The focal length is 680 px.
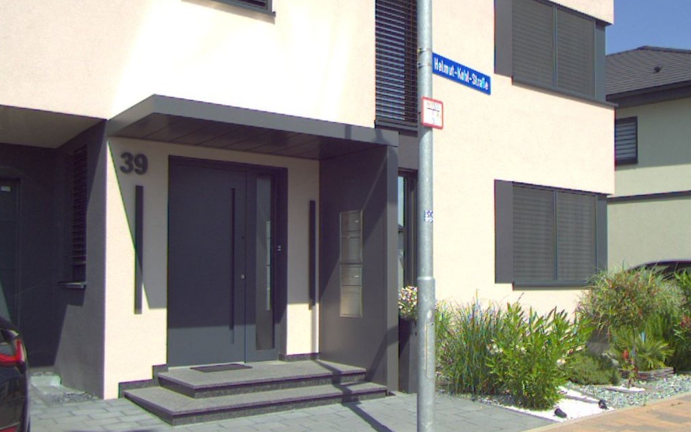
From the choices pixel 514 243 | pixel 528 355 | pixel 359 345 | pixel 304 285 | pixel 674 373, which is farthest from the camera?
pixel 514 243

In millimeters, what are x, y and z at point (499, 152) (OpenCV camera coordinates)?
(2295, -899, 10314)

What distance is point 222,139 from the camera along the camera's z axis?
7481 millimetres

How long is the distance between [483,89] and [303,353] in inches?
147

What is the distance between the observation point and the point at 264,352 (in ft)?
25.8

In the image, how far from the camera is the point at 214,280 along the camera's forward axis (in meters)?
7.53

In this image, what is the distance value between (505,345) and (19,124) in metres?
5.59

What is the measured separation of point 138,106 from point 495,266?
5.72m

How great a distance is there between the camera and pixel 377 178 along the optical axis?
24.1 feet

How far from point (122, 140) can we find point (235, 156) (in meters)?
1.28

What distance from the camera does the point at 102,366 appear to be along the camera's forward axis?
6.51 m

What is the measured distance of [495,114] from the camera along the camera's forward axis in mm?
10272

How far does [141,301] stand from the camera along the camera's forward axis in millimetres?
6840

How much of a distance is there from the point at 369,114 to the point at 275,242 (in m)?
2.08

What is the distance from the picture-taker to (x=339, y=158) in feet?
25.7

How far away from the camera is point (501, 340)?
6.91m

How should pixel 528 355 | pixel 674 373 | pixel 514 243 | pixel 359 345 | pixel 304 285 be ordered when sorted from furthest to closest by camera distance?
pixel 514 243
pixel 674 373
pixel 304 285
pixel 359 345
pixel 528 355

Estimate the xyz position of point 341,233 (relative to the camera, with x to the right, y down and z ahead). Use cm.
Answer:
(-6, 20, 827)

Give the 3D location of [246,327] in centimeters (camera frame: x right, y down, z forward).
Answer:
(-113, 123, 769)

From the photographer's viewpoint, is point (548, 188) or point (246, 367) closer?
point (246, 367)

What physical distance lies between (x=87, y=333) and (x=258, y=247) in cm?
273

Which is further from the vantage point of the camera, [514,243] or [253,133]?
[514,243]

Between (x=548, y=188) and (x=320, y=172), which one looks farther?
(x=548, y=188)
